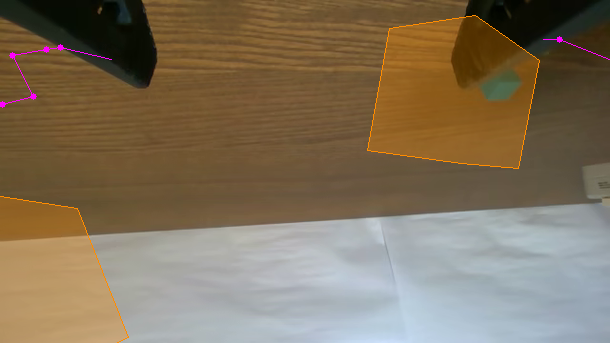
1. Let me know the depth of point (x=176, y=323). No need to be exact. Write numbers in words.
fifty-two centimetres
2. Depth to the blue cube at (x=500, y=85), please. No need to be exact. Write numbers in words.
thirty-three centimetres
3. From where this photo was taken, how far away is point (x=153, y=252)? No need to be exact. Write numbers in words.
fifty-eight centimetres
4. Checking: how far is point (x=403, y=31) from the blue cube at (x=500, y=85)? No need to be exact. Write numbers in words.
thirteen centimetres
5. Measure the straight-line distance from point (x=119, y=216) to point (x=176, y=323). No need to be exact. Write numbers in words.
twenty-one centimetres
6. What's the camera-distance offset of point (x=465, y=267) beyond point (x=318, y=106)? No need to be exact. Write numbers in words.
twenty-six centimetres
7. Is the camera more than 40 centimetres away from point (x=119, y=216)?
yes
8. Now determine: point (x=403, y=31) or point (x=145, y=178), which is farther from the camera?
point (x=145, y=178)
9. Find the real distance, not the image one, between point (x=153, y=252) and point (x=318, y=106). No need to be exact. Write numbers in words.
forty-four centimetres
